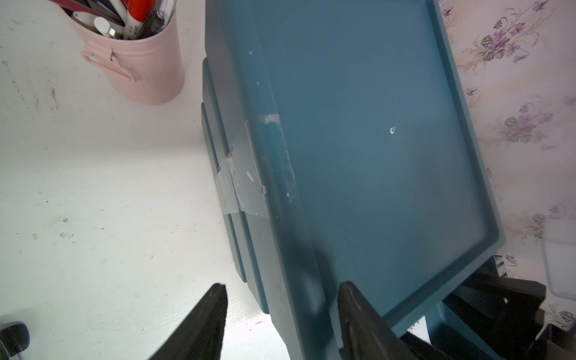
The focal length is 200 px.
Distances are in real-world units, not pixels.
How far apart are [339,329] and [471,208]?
0.463 ft

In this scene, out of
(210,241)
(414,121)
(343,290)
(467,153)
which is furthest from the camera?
(210,241)

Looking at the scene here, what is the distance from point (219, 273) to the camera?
0.923 feet

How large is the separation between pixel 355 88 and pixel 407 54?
6.5cm

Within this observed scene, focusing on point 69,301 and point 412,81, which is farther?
point 69,301

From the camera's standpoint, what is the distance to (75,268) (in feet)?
0.745

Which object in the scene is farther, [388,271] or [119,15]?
[119,15]

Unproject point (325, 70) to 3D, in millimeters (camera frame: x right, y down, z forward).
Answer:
(23, -57, 113)

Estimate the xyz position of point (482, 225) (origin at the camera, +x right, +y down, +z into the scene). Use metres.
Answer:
(0.156, 0.035, 0.158)

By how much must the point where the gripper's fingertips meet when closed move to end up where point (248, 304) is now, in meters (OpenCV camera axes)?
(-0.051, 0.120, 0.195)

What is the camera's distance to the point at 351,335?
3.21 inches

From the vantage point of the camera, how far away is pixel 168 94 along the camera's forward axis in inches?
10.72

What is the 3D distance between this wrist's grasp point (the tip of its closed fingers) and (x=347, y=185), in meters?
0.060

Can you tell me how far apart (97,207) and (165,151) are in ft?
0.320

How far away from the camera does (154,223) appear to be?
261 mm

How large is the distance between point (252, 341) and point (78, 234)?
0.831ft

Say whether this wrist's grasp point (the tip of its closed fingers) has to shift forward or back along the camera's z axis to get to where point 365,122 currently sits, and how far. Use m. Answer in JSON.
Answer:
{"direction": "forward", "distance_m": 0.027}

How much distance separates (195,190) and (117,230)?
0.097m

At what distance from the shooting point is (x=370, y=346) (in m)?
0.064

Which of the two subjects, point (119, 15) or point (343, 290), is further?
point (119, 15)

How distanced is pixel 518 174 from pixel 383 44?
26.61 inches

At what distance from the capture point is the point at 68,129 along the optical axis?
0.240 meters

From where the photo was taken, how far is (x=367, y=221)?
0.112 m

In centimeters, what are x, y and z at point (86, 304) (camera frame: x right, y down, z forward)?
(-22.3, 13.4, 22.7)

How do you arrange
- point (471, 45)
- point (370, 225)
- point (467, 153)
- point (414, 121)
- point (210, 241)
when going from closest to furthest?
point (370, 225) < point (414, 121) < point (467, 153) < point (210, 241) < point (471, 45)

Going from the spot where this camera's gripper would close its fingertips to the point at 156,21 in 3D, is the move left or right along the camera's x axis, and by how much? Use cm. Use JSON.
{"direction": "left", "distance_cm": 11.0}

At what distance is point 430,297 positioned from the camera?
0.393 feet
